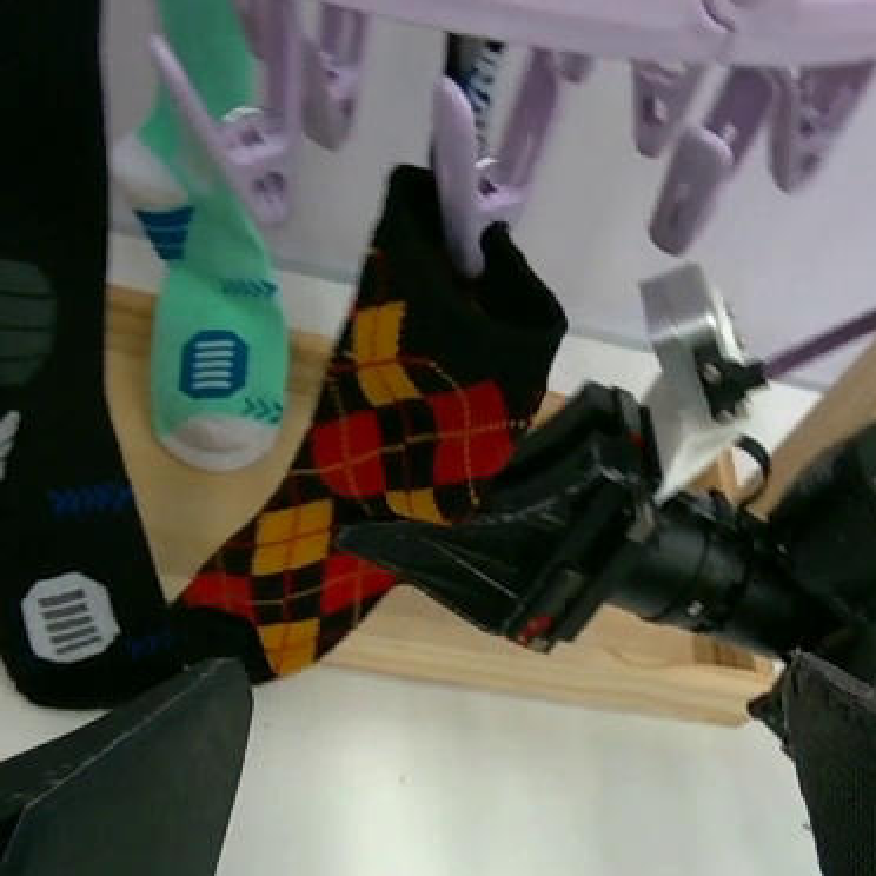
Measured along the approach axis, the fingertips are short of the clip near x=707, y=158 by 6.5 inches.
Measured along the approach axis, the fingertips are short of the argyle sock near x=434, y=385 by 7.0 inches.
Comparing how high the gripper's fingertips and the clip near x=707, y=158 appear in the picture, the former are lower.
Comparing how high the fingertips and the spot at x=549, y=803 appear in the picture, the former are higher.
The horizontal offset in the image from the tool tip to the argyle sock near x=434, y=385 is 1.0 inches to the left.
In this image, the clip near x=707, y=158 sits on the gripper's right.
